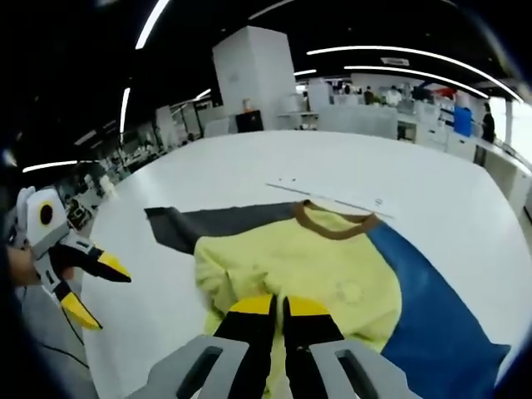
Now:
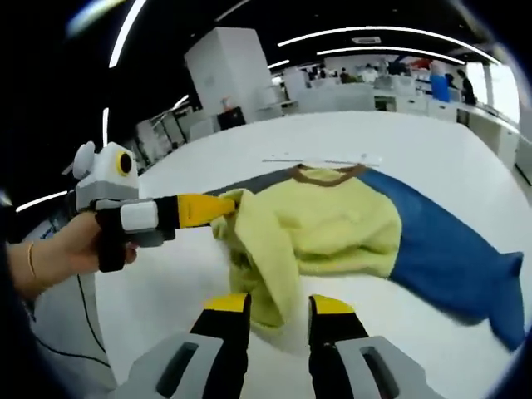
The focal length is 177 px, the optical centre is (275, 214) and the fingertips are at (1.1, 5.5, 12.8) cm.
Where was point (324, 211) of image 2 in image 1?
[321, 275]
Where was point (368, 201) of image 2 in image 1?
[373, 272]
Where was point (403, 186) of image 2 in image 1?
[414, 254]
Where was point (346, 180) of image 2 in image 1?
[354, 236]
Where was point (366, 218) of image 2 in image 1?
[366, 298]
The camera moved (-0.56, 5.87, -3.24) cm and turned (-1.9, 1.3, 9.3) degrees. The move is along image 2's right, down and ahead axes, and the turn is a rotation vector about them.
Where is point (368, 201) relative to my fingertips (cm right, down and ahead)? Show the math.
Same point in image 1: (373, 272)
Lens distortion: too large to triangulate
Estimated depth ≈ 20.7 cm
Right of the camera ≈ 12.0 cm
Down from the camera ≈ -1.6 cm
Offset = (right, down, depth) − fingertips = (12.0, -1.6, 20.7) − (1.1, 5.5, 12.8) = (10.9, -7.1, 7.9) cm
Would the fingertips close on that exact spot? no
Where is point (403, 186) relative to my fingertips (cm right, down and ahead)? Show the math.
Same point in image 1: (414, 254)
Lens distortion: too large to triangulate
Estimated depth ≈ 21.4 cm
Right of the camera ≈ 19.3 cm
Down from the camera ≈ -4.2 cm
Offset = (right, down, depth) − fingertips = (19.3, -4.2, 21.4) − (1.1, 5.5, 12.8) = (18.2, -9.7, 8.6) cm
Would the fingertips close on that exact spot? no
